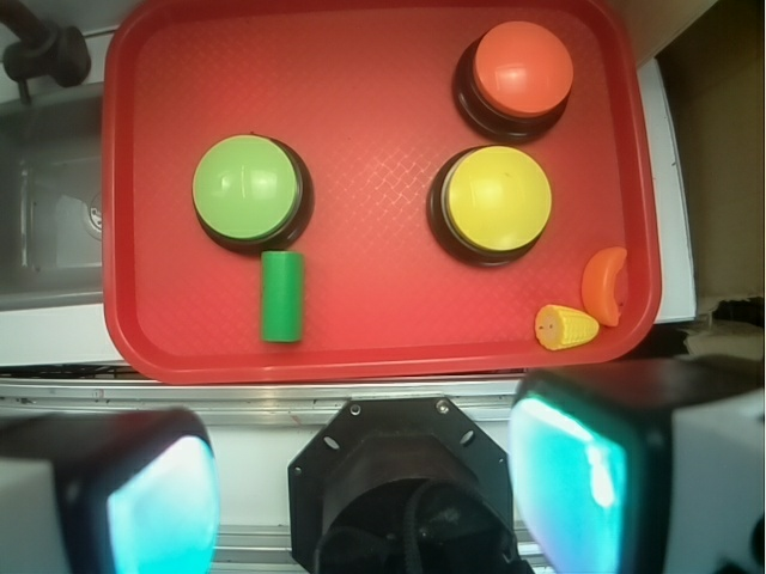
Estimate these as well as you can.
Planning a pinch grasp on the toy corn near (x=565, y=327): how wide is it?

3 cm

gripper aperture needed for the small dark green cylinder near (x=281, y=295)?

3 cm

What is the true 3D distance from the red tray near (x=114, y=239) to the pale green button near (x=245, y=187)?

11 cm

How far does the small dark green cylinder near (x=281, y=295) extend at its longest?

6 cm

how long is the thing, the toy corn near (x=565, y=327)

5 cm

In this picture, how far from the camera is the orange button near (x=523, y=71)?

27 cm

